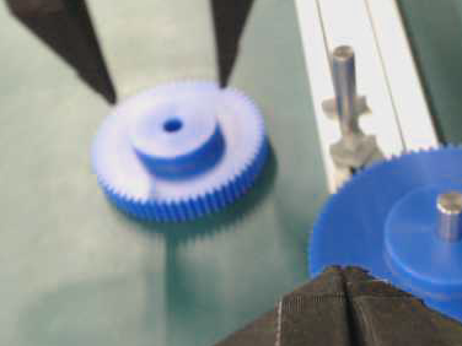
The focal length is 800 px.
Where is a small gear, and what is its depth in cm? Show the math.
Pixel: (181, 149)
Edges: (97, 178), (262, 124)
Size in pixels = √((262 - 97)² + (178 - 124)²) = 174 px
Physical size ≈ 9.8 cm
Depth = focal length · physical size / size in pixels = 800 · 9.8 / 174 = 45.1 cm
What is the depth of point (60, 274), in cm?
42.9
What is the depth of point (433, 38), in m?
0.513
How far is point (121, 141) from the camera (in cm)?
47.2
